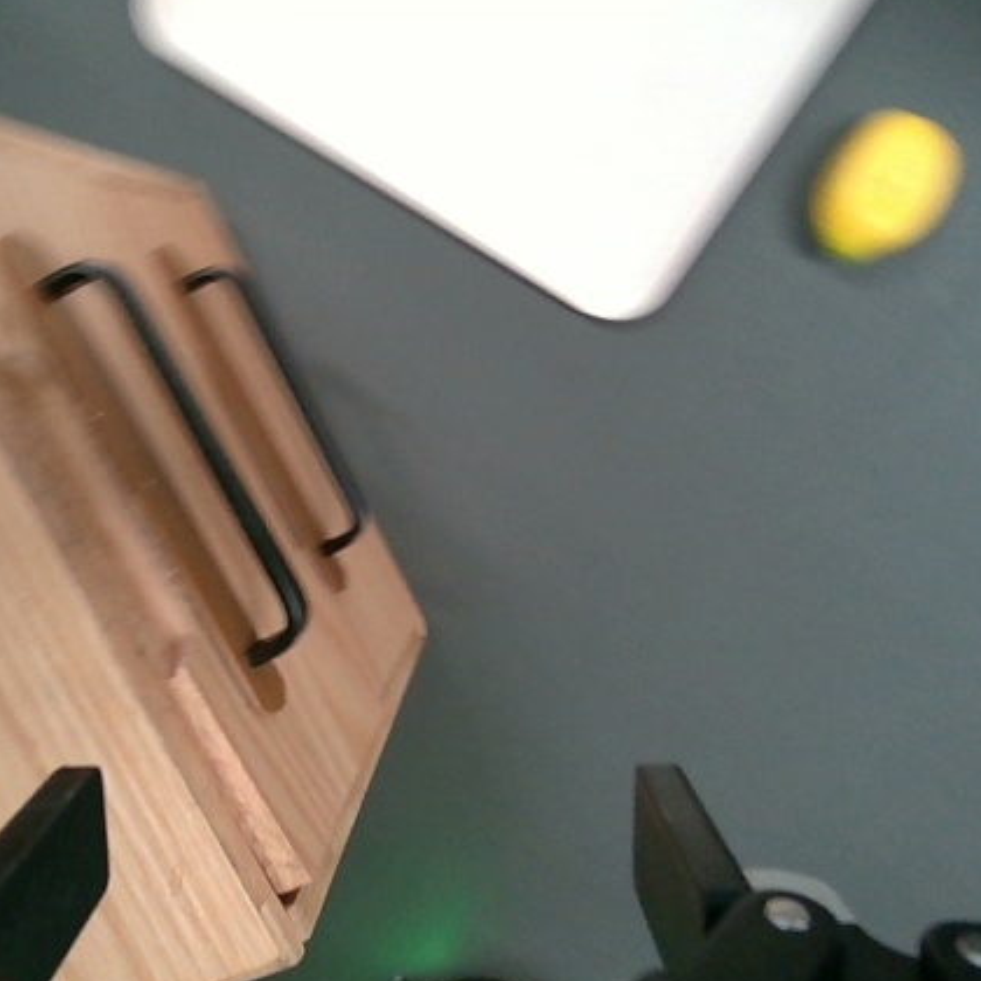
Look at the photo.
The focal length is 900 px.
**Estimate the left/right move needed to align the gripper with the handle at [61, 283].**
12.4 cm left, approximately.

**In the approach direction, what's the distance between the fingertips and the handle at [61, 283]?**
The handle at [61, 283]: 19.4 cm.

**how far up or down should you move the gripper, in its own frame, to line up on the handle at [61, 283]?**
Go 10.0 cm up.

